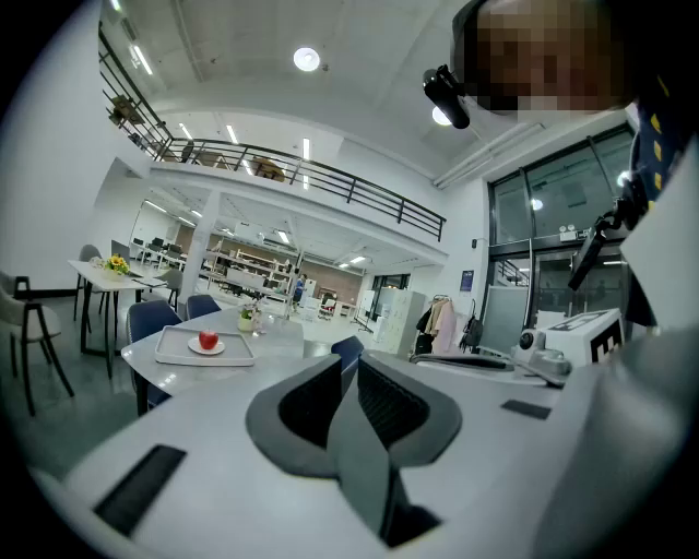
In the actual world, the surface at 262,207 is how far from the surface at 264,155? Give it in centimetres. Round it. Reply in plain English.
The actual distance between the surface at 262,207 and the surface at 264,155 is close to 130 cm.
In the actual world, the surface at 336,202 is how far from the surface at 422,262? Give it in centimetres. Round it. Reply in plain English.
The actual distance between the surface at 336,202 and the surface at 422,262 is close to 304 cm.
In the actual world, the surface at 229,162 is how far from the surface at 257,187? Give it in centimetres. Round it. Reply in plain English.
The actual distance between the surface at 229,162 and the surface at 257,187 is close to 133 cm.
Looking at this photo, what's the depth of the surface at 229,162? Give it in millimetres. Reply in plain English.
The surface at 229,162 lies at roughly 2912 mm from the camera.
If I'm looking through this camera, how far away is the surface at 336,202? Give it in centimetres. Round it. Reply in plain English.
From the viewpoint of this photo, the surface at 336,202 is 316 cm away.
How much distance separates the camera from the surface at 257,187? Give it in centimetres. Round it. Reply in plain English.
From the lens, the surface at 257,187 is about 284 cm away.
